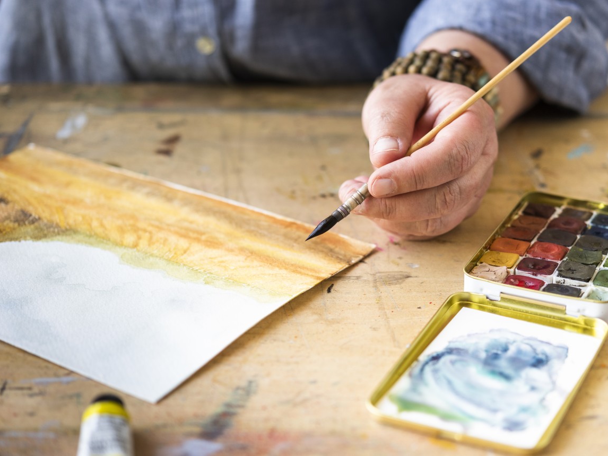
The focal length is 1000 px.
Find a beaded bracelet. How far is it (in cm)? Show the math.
Location: (445, 70)
Opposite edges: (397, 58), (497, 87)
Size in the image = √((497 - 397)² + (87 - 58)²) = 104 px
Physical size ≈ 7.3 cm
Distance = focal length · physical size / size in the image = 1000 · 7.3 / 104 = 70.2 cm
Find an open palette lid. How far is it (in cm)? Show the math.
Location: (491, 372)
Opposite edges: (367, 405), (603, 341)
Size in the image = √((603 - 367)² + (405 - 341)²) = 245 px
Physical size ≈ 12.0 cm
Distance = focal length · physical size / size in the image = 1000 · 12.0 / 245 = 49.0 cm
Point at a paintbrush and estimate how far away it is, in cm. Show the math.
Location: (434, 131)
Opposite edges: (306, 240), (570, 17)
Size in the image = √((570 - 306)² + (240 - 17)²) = 346 px
Physical size ≈ 19.6 cm
Distance = focal length · physical size / size in the image = 1000 · 19.6 / 346 = 56.6 cm
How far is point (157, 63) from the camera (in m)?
0.91
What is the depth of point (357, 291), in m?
0.57
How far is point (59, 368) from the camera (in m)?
0.51
